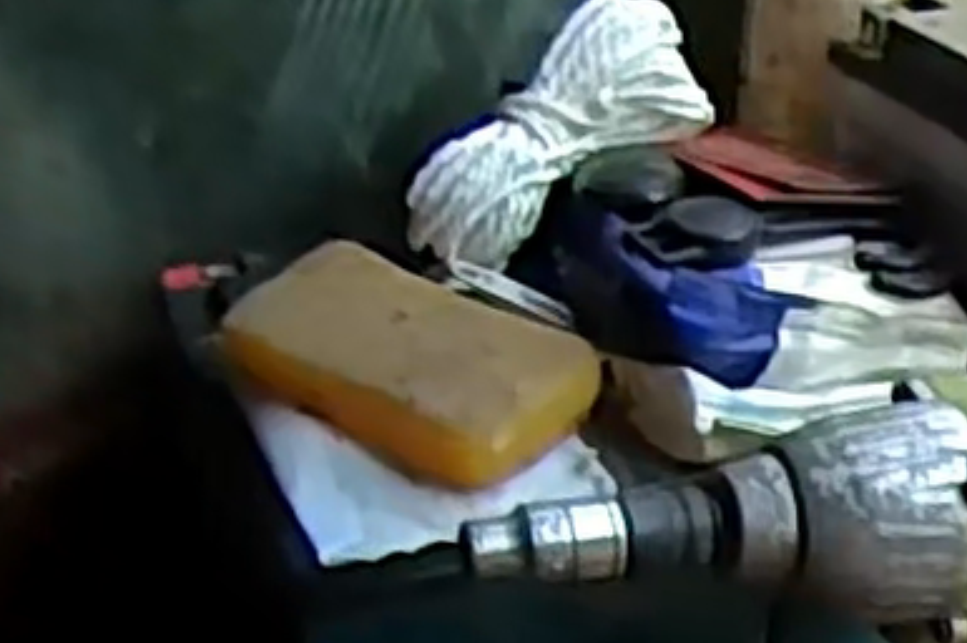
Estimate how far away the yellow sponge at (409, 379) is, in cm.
49.4
